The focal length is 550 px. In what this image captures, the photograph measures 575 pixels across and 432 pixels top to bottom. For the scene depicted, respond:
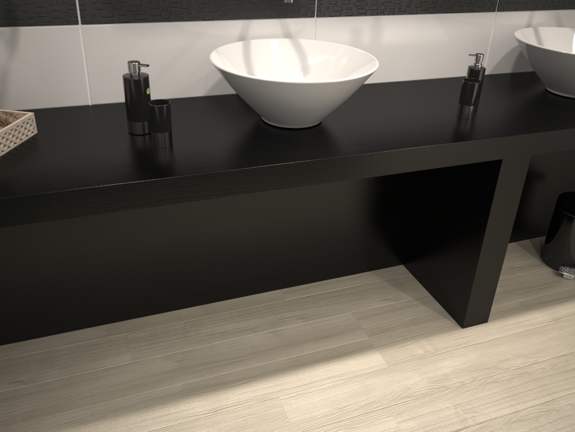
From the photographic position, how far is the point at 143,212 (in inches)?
80.4

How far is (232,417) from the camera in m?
1.86

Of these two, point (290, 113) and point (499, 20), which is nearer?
point (290, 113)

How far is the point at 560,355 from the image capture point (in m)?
2.17

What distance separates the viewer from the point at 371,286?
2.50 m

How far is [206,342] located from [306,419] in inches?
20.1

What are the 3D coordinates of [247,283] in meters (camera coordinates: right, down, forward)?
(-0.17, 0.29, 2.38)

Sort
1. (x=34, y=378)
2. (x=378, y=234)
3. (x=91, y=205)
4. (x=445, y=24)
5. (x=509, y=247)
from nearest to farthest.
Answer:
(x=91, y=205) → (x=34, y=378) → (x=445, y=24) → (x=378, y=234) → (x=509, y=247)

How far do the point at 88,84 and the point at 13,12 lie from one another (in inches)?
12.6

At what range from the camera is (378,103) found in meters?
2.10

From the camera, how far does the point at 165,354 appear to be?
2.10 meters

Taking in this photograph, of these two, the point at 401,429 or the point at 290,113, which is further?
the point at 401,429

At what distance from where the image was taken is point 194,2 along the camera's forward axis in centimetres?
192

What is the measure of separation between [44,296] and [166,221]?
52cm

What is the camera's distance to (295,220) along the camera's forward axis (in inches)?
90.8

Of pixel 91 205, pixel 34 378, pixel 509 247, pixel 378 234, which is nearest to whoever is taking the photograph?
pixel 91 205

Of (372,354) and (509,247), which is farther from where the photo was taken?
(509,247)

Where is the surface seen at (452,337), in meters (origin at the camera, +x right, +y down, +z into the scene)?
(0.66, 0.48, 2.24)

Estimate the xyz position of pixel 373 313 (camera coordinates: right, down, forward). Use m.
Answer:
(0.36, 0.41, 2.34)

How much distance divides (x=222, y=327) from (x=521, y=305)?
4.25 ft

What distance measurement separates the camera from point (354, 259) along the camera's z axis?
253 cm

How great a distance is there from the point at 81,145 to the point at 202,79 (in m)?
0.59

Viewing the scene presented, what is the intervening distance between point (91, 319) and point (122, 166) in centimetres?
90
